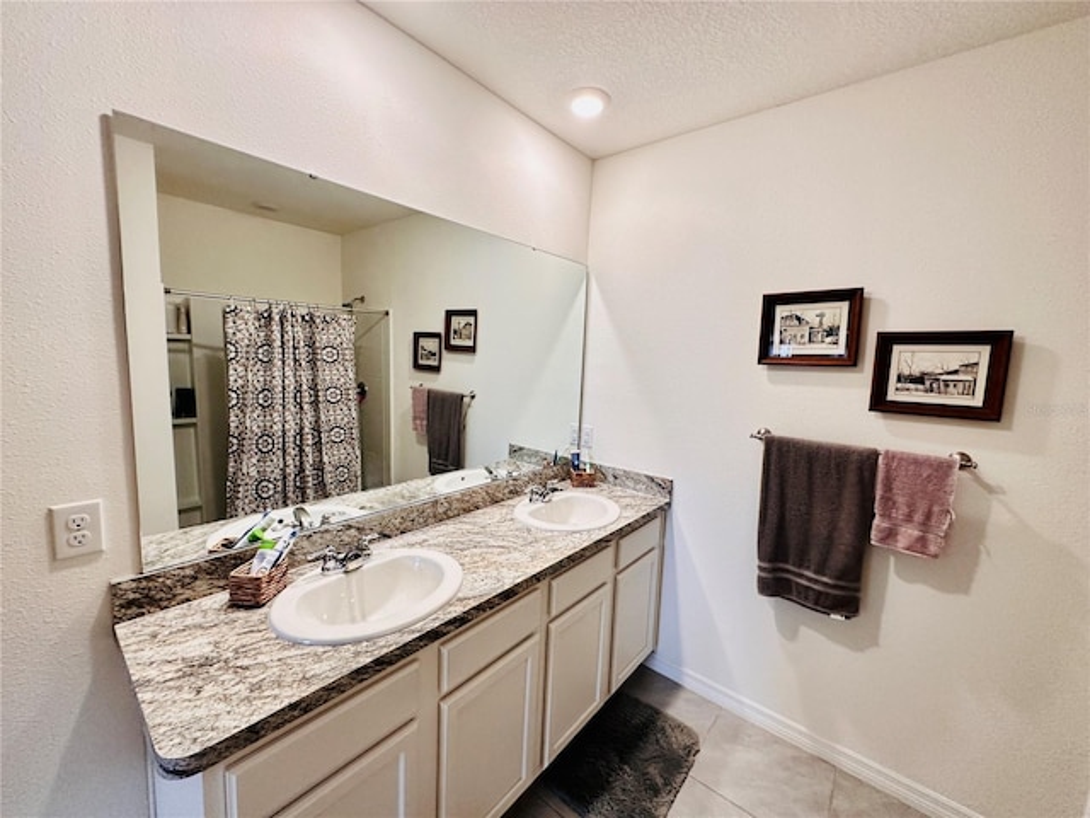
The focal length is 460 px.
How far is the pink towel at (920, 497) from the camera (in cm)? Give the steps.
Endpoints: (920, 453), (908, 554)
Physical span: about 33.4 cm
Span in pixels = sqrt((920 - 908)^2 + (554 - 453)^2) = 102 px
Distance = focal length * physical span / span in pixels = 460 * 33.4 / 102 = 150.6 cm
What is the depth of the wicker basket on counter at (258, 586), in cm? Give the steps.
Endpoints: (227, 582), (288, 582)
Physical span: about 14.9 cm
Span in pixels = 288 - 227 = 61 px
Distance = focal length * physical span / span in pixels = 460 * 14.9 / 61 = 112.4 cm
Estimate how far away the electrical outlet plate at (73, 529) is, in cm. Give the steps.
Endpoints: (75, 502), (81, 556)
Physical span: about 11.9 cm
Span in pixels = sqrt((81 - 75)^2 + (556 - 502)^2) = 54 px
Distance = focal length * physical span / span in pixels = 460 * 11.9 / 54 = 101.4 cm
